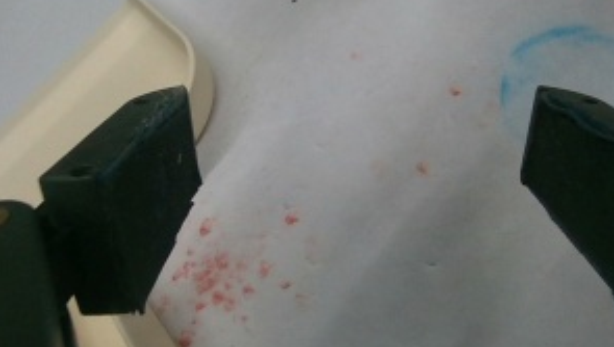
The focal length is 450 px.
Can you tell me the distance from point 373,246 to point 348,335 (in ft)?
0.087

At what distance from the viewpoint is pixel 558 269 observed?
0.117m

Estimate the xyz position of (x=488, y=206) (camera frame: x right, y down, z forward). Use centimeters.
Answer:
(5.3, 1.0, 13.0)

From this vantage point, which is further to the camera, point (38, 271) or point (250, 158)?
point (250, 158)

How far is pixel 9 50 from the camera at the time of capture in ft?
0.840

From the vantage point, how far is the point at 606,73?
130 mm

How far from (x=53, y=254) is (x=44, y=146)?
0.158 meters

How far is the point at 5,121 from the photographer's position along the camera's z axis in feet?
0.749

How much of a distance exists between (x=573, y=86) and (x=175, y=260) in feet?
0.469

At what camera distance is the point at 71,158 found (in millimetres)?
81

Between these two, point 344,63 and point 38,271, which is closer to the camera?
point 38,271

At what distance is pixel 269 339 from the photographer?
14.0 cm

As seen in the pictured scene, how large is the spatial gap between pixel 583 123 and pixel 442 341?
72 mm

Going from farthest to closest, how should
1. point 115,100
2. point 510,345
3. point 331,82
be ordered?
point 115,100, point 331,82, point 510,345

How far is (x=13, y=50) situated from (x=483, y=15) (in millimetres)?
246

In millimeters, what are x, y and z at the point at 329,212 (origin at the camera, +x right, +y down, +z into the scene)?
(8, 13, 148)

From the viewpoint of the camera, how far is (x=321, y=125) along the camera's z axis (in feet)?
0.530

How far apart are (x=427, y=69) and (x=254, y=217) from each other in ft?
0.258

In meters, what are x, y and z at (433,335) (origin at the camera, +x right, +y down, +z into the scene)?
(0.035, 0.044, 0.123)

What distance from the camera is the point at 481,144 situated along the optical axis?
0.449ft

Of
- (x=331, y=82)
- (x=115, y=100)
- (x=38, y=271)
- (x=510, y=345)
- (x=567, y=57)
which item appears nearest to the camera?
(x=38, y=271)

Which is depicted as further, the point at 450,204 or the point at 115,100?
the point at 115,100

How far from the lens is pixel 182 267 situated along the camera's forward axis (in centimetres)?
16.1
